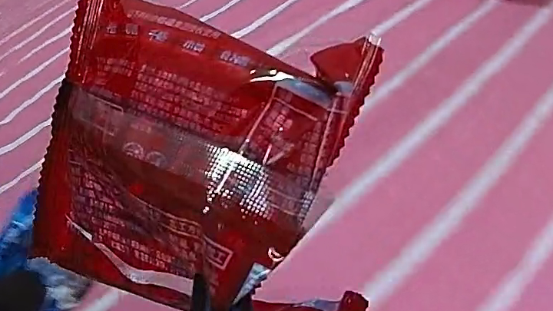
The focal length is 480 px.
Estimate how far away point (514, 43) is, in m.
0.383
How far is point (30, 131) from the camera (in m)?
0.516
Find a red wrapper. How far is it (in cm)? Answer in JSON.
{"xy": [193, 150], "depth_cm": 12.7}
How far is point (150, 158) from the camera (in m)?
0.129
